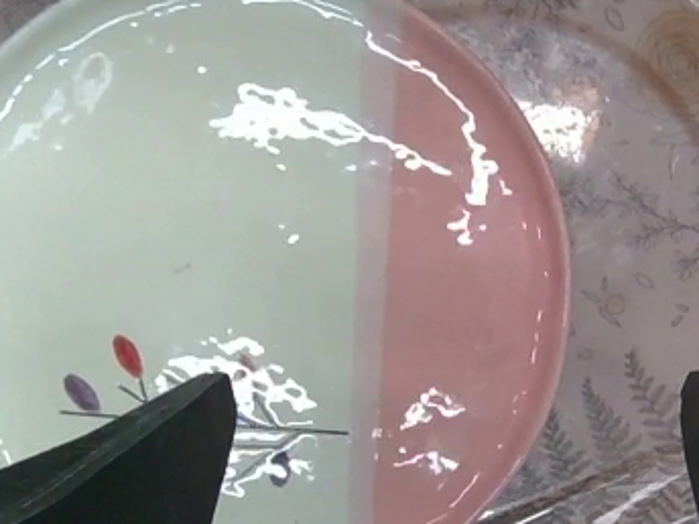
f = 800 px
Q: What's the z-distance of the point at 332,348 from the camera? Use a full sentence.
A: The camera depth at the point at 332,348 is 264 millimeters.
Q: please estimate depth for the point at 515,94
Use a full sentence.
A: In camera coordinates, the point at 515,94 has a depth of 289 millimeters.
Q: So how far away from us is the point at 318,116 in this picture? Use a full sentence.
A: The photo places the point at 318,116 at a depth of 255 millimeters.
